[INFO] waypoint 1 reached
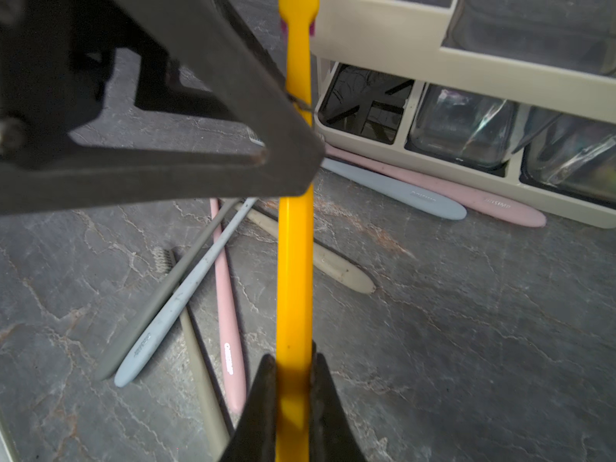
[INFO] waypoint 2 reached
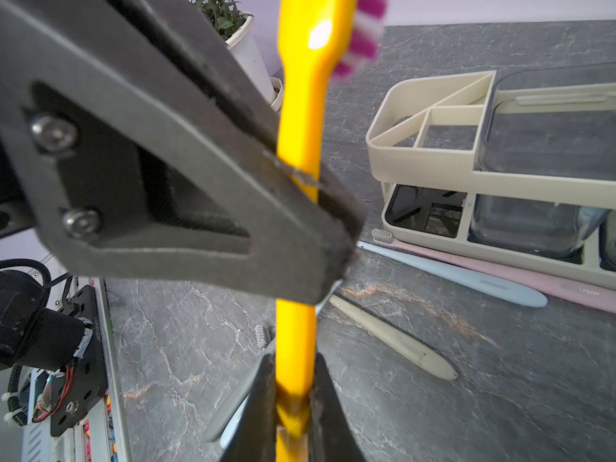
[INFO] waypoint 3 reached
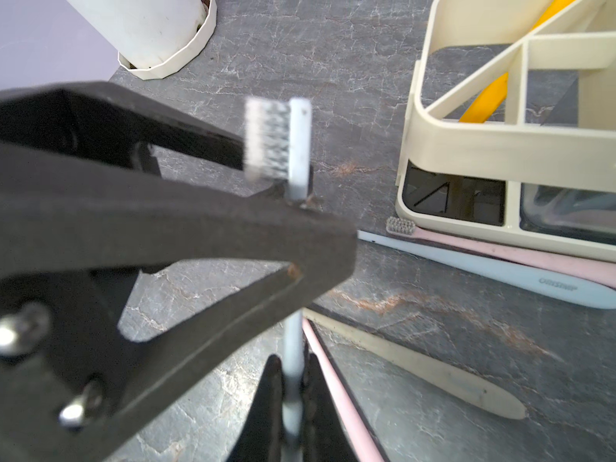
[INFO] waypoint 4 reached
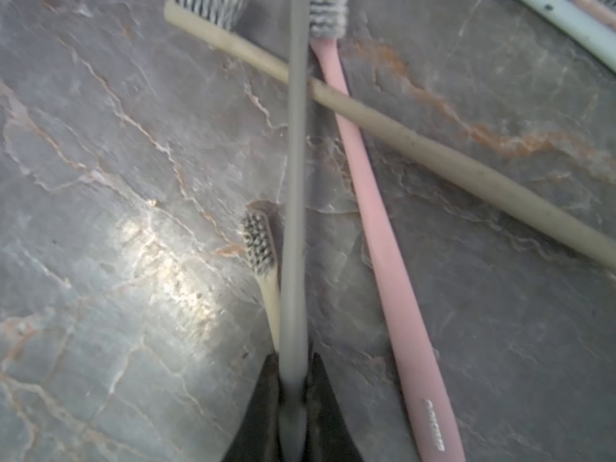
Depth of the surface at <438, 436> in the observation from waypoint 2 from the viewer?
The distance from the camera to the surface at <438, 436> in the observation from waypoint 2 is 7.4 inches.
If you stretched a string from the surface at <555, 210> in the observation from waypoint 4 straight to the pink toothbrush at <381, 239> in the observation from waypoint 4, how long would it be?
From the surface at <555, 210> in the observation from waypoint 4 to the pink toothbrush at <381, 239> in the observation from waypoint 4 it is 2.6 inches.
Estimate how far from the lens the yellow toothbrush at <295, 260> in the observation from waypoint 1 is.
The camera depth at the yellow toothbrush at <295, 260> in the observation from waypoint 1 is 3.4 inches.
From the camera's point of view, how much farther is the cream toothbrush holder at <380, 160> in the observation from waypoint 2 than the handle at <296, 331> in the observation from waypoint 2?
The additional distance from the camera to the cream toothbrush holder at <380, 160> in the observation from waypoint 2, beyond the handle at <296, 331> in the observation from waypoint 2, is 5.0 inches.
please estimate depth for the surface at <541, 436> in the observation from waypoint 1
The depth of the surface at <541, 436> in the observation from waypoint 1 is 6.5 inches.
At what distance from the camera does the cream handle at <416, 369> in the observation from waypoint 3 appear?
Judging by eye, the cream handle at <416, 369> in the observation from waypoint 3 is 7.1 inches from the camera.
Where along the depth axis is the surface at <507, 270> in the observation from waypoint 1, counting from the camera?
The range from the camera to the surface at <507, 270> in the observation from waypoint 1 is 7.5 inches.
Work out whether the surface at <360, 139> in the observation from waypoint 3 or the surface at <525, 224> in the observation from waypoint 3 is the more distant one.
Looking at the surface at <360, 139> in the observation from waypoint 3 and the surface at <525, 224> in the observation from waypoint 3, the one further back is the surface at <360, 139> in the observation from waypoint 3.
